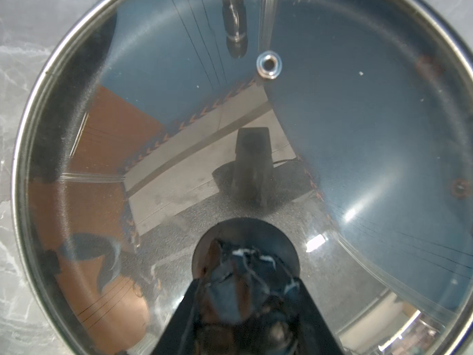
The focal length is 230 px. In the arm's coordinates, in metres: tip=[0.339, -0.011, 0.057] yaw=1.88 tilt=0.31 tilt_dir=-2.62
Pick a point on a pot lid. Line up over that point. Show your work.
Pot lid: pixel (370, 137)
Where the gripper would land: (253, 242)
Offset right in the picture ≈ 0.061 m
Offset up in the picture ≈ 0.057 m
Picture right, in the arm's axes = (cos(yaw), sin(yaw)) = (cos(1.88), sin(1.88)) = (-0.304, 0.953)
Picture up, in the arm's axes = (-sin(yaw), cos(yaw)) = (-0.953, -0.304)
Move = offset right · picture right + offset up · picture up = 0.061 · (-0.304, 0.953) + 0.057 · (-0.953, -0.304) = (-0.073, 0.041) m
Goal = tip + move = (0.339, -0.011) + (-0.073, 0.041) = (0.266, 0.030) m
Length of the move = √((-0.073)² + 0.041²) = 0.084 m
Lined up already (within 0.02 m)? 0.084 ≥ 0.02, so no
